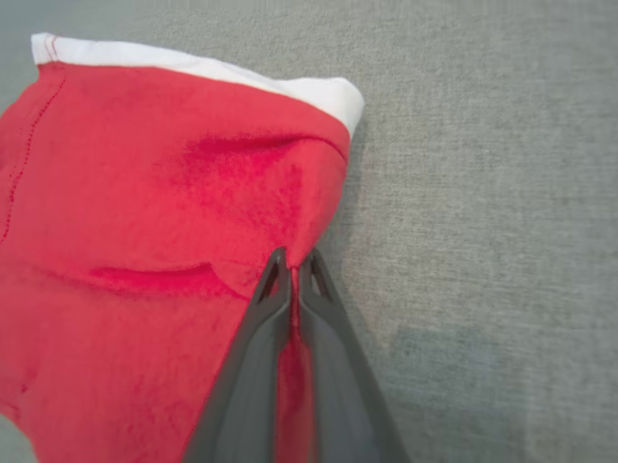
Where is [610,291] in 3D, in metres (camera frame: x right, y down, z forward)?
(0.094, 0.019, 0.103)

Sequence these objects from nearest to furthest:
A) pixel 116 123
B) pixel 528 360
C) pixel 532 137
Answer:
pixel 528 360 → pixel 532 137 → pixel 116 123

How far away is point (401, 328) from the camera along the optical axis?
4.44 inches

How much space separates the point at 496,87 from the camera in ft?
0.442

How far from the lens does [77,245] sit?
0.469 feet

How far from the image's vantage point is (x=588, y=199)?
4.45 inches

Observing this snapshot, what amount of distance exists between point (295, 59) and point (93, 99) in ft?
0.351

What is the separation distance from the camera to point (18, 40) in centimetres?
28.6

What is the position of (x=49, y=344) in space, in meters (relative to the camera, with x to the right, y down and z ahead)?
(-0.113, 0.049, 0.128)

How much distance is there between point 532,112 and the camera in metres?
0.128

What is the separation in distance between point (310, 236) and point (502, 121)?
0.299ft

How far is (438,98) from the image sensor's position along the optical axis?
0.139 metres

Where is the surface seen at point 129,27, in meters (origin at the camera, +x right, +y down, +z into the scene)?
(-0.137, -0.157, 0.228)

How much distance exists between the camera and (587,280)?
105mm

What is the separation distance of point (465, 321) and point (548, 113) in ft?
0.285

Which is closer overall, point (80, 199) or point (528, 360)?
point (528, 360)

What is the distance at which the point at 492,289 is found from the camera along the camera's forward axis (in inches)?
4.35

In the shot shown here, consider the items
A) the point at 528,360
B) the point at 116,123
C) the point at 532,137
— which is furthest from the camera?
the point at 116,123

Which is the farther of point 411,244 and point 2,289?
point 2,289

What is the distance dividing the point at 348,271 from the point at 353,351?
0.184 feet

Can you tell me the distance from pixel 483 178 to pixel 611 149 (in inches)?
1.73

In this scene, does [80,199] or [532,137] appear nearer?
[532,137]

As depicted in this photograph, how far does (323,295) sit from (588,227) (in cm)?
9.4
